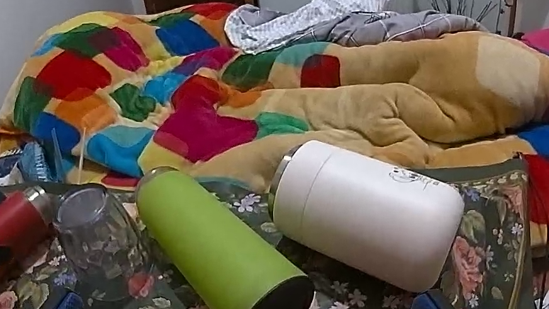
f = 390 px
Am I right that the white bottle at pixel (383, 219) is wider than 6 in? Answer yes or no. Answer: no
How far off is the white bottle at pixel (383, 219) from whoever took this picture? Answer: 249 mm from the camera.
